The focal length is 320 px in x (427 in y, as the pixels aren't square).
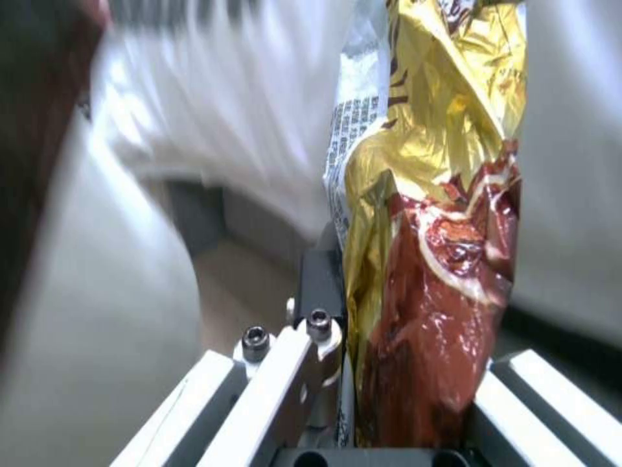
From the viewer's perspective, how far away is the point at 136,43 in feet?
1.467

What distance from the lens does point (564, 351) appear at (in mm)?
267

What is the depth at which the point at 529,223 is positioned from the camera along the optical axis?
0.676 feet
